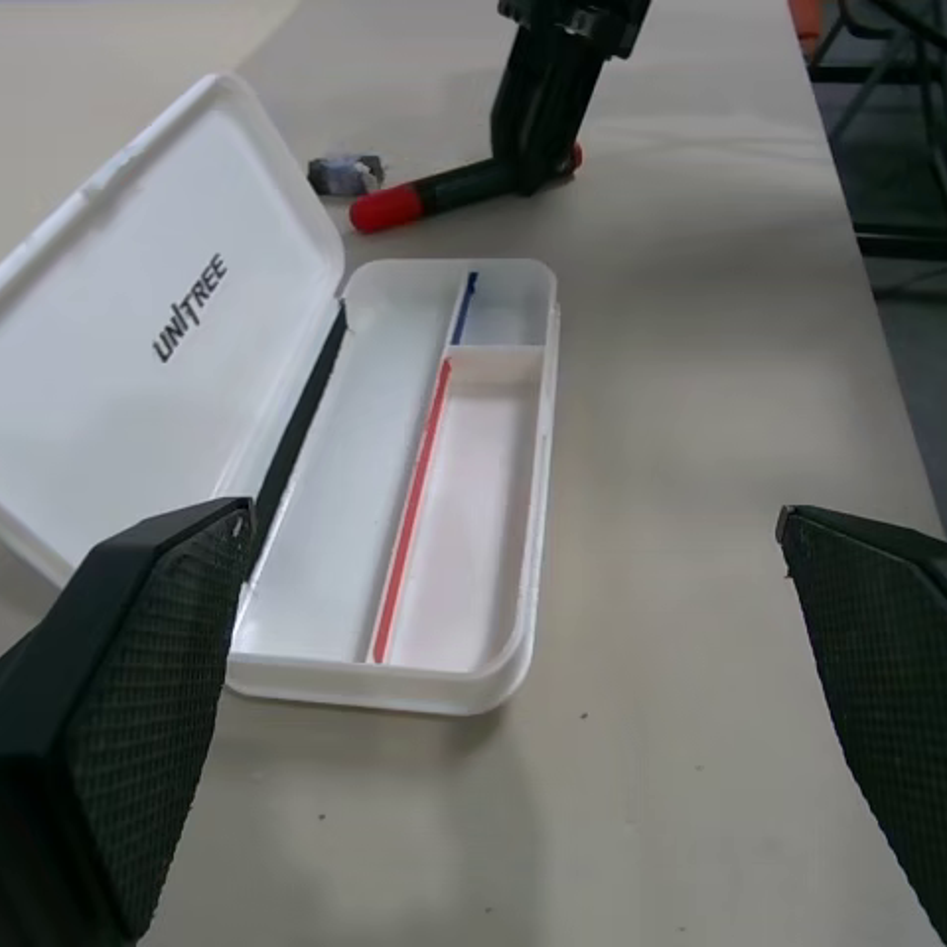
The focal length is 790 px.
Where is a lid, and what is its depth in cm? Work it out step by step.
Pixel: (115, 379)
Opposite edges: (38, 230), (265, 466)
Size in the image = sqrt((265 - 38)^2 + (466 - 230)^2) = 327 px
True size: about 9.0 cm
Depth = focal length * true size / size in the image = 790 * 9.0 / 327 = 21.7 cm
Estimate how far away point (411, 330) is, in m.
0.304
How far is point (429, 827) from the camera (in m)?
0.171
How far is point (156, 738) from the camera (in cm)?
7.2
